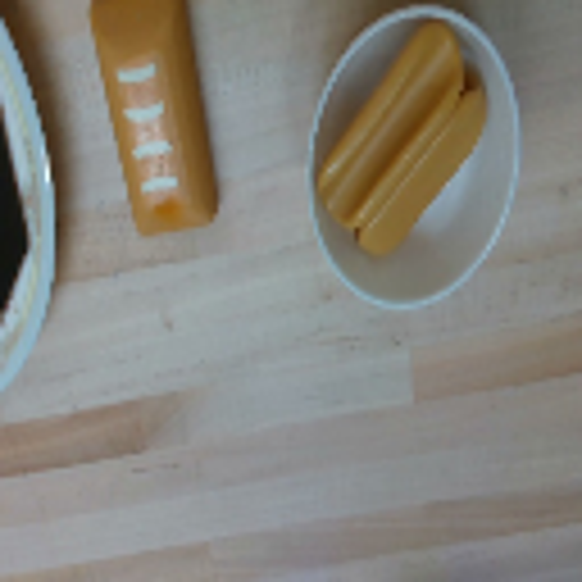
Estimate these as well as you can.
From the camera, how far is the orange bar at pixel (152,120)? 28.6 cm
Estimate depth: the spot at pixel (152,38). 27.5 cm
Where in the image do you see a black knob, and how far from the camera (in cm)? not in this picture
